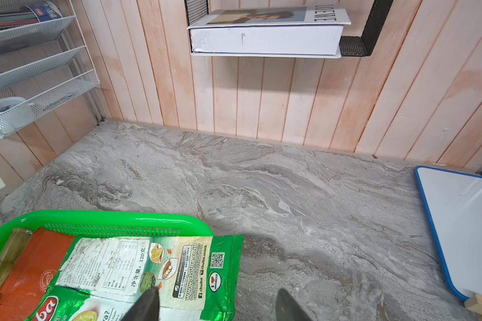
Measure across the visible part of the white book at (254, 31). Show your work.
Real size ≈ 25.9 cm
Endpoints: (189, 31), (342, 31)
Apparent size = 342 − 189 = 153 px
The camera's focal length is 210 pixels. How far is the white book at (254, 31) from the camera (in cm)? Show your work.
Depth = focal length × real size ÷ apparent size = 210 × 25.9 ÷ 153 = 35.5 cm
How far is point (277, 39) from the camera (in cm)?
35.3
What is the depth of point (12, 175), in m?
0.597
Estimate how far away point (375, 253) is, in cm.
37.4
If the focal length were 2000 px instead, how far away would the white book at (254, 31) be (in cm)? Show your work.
Depth = focal length × real size ÷ apparent size = 2000 × 25.9 ÷ 153 = 338.6 cm
